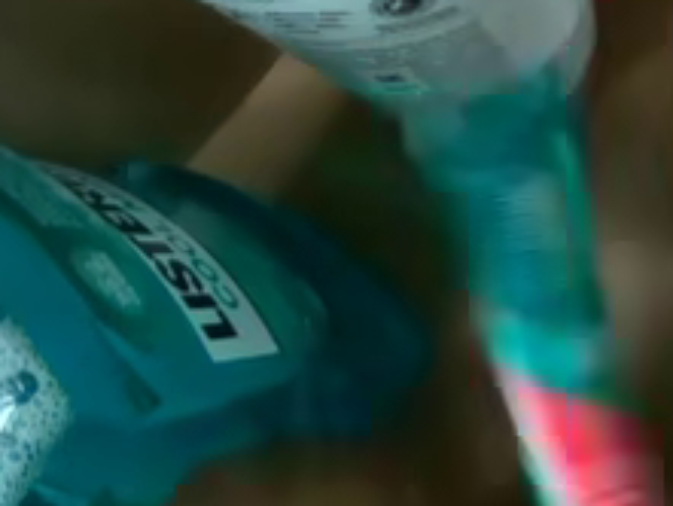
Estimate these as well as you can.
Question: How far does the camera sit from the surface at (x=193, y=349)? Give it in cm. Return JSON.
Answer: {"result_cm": 14.6}

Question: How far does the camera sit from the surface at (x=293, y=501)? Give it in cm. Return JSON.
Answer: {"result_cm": 21.3}

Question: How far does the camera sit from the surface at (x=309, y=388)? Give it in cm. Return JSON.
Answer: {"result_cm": 19.1}

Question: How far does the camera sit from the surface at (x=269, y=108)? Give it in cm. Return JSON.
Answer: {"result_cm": 25.3}

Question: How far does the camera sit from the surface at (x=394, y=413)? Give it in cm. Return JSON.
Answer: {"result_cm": 23.7}

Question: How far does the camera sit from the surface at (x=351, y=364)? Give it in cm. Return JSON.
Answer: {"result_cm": 20.9}

